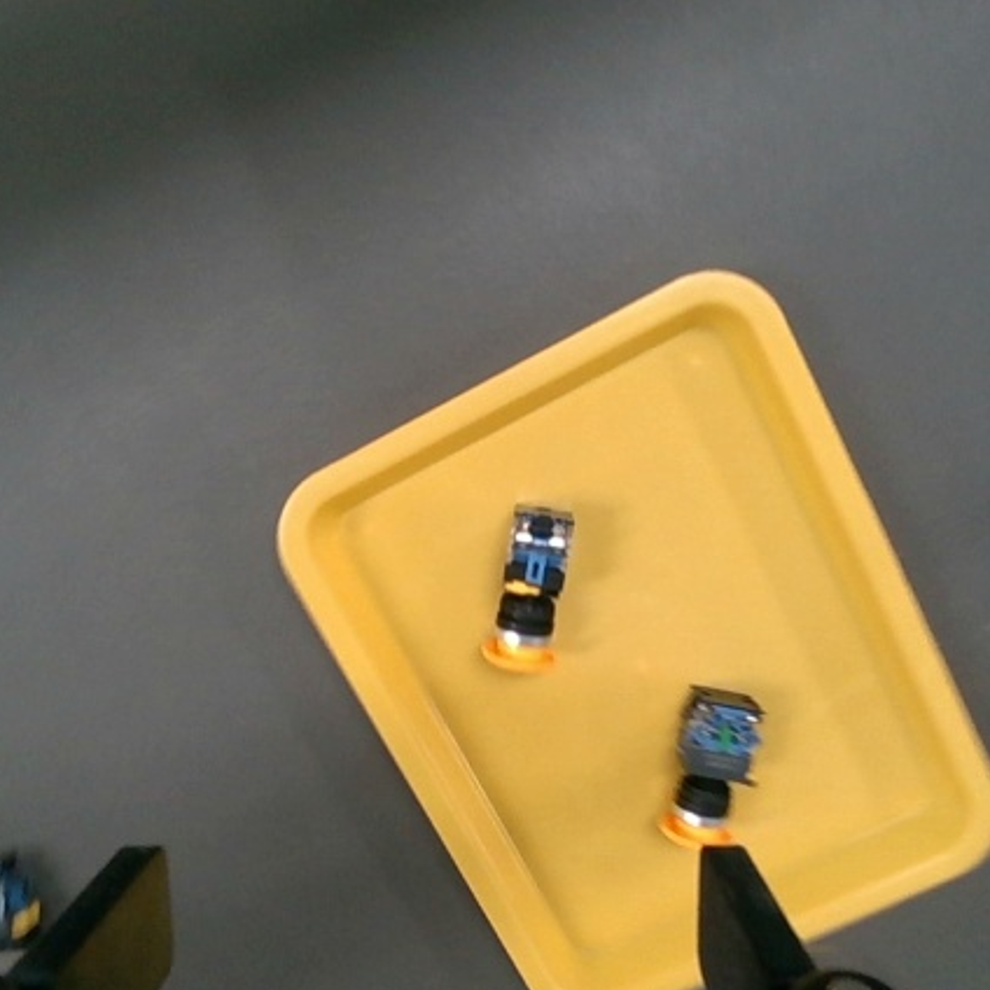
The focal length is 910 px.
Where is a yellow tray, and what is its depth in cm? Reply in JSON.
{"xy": [731, 566], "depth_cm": 46.6}
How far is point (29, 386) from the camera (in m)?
0.468
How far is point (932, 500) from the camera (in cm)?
45.5
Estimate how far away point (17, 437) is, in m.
0.474
